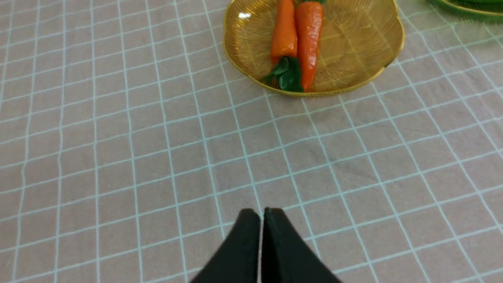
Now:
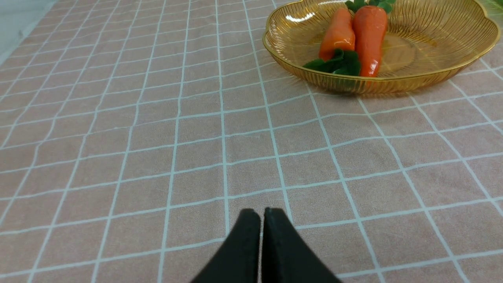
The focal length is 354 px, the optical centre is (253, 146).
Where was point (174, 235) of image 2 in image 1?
[185, 225]
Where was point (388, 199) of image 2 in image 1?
[319, 188]
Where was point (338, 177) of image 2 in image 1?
[288, 172]
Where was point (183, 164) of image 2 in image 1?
[179, 167]
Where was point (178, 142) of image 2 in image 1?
[170, 147]
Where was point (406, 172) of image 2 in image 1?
[331, 166]
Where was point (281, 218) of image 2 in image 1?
on the gripper
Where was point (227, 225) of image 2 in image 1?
[219, 215]
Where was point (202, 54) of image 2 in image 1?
[170, 46]
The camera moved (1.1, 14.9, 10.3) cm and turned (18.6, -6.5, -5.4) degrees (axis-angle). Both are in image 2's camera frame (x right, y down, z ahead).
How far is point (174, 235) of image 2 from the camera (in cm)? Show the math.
Match in image 1: (185, 225)
Lens distortion: small
Without the rotation = (185, 225) rotated by (-18.6, 6.5, 5.4) degrees = (206, 351)
Shift in y = 351 − 235 = 116 px
Pixels from centre = 351 − 146 = 205 px
Depth = (focal length × move down − pixels from centre × move ahead) / shift = (354 × 14.9 − 205 × 10.3) / 116 = (5274.6 − 2111.5) / 116 = 3163.1 / 116 = 27.3 cm
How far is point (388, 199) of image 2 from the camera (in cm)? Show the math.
Match in image 1: (319, 188)
Lens distortion: small
Without the rotation = (319, 188) rotated by (-18.6, 6.5, 5.4) degrees = (360, 326)
Shift in y = 326 − 199 = 127 px
Pixels from centre = 326 − 146 = 180 px
Depth = (focal length × move down − pixels from centre × move ahead) / shift = (354 × 14.9 − 180 × 10.3) / 127 = (5274.6 − 1854) / 127 = 3420.6 / 127 = 26.9 cm
